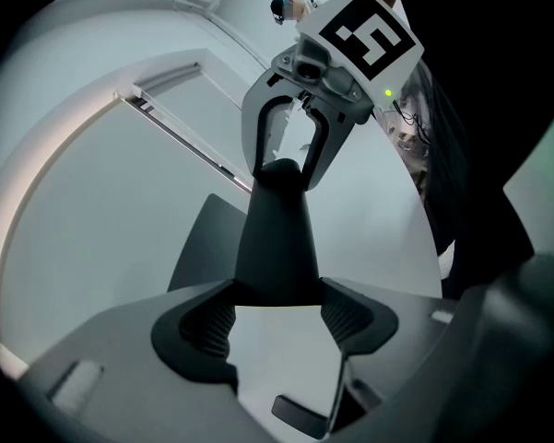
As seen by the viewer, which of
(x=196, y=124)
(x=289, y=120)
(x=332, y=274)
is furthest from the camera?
(x=289, y=120)

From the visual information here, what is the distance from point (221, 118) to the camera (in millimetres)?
992

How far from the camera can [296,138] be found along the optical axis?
0.888 m

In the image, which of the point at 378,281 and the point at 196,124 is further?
the point at 196,124

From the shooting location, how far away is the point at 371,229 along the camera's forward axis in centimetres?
32.0

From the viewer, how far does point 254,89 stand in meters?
0.090

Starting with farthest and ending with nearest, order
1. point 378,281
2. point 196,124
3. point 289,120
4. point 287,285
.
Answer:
point 289,120, point 196,124, point 378,281, point 287,285

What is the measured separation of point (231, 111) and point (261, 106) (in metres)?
1.467

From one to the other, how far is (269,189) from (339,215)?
0.350 metres

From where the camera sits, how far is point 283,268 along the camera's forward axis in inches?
3.25

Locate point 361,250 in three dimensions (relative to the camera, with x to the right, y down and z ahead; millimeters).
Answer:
(211, 76, 312)

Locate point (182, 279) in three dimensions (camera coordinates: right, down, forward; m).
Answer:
(-0.306, 0.191, 0.391)

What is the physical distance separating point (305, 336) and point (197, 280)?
0.374 meters

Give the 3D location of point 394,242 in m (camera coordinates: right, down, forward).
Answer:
(0.274, 0.052, 0.264)

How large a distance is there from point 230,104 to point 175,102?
24.36 inches

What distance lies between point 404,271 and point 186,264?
599 millimetres

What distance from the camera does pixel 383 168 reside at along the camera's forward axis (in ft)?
1.198

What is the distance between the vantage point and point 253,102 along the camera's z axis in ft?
0.318

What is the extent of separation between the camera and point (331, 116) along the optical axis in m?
0.103

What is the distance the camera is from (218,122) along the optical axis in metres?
0.949

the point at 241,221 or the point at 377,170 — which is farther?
the point at 241,221

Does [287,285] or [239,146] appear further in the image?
[239,146]

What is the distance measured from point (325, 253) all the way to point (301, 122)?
1099 mm
